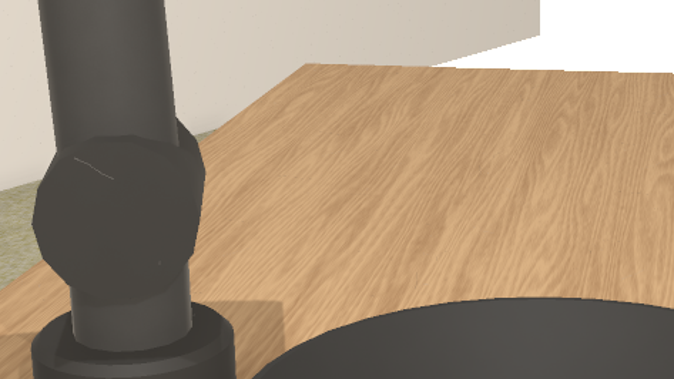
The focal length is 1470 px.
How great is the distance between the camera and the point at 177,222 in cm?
59.9

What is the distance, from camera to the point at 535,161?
3.394 ft

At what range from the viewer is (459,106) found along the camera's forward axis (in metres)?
1.21

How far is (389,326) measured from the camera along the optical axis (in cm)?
62.8

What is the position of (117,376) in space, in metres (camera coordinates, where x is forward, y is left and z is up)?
(0.609, 0.090, -0.077)

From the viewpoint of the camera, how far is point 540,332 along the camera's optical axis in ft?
2.10

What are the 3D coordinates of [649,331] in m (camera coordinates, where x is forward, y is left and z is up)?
(0.628, -0.134, -0.061)

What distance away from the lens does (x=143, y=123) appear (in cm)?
60.2

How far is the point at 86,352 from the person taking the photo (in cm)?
62.5

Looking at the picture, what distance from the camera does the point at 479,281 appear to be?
0.80 meters

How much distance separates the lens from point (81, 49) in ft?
1.93
